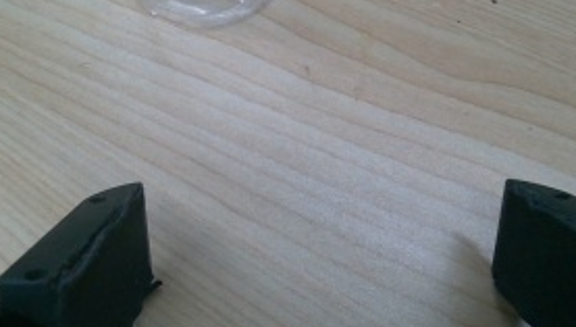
### How far does the camera sit from the spot at 117,13? Roughly is fine.
144 millimetres.

### I want to know how far the spot at 275,173 is from the camera. Roughly is fine.
115 millimetres.

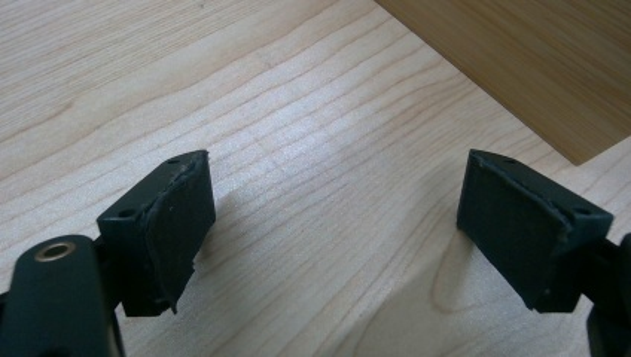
### How far does the camera sit from the spot at 23,232? Roughly is fine.
96 millimetres.

### I want to know how far the spot at 274,37 is from the camera. Roughly is fine.
132 millimetres.

